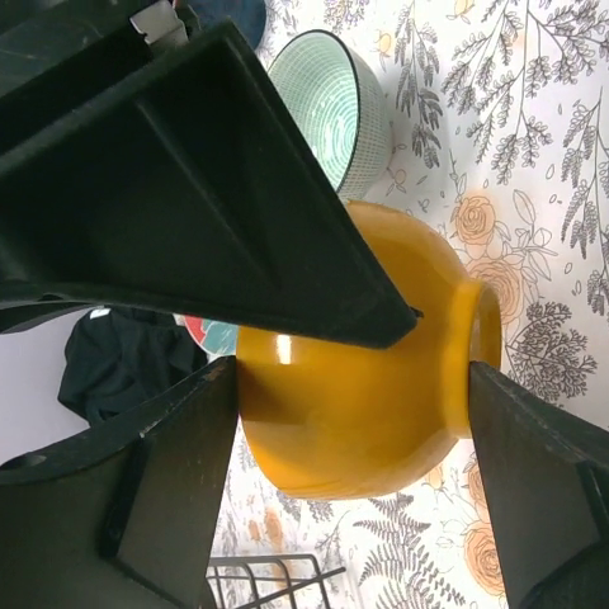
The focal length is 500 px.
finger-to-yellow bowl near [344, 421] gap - 22mm
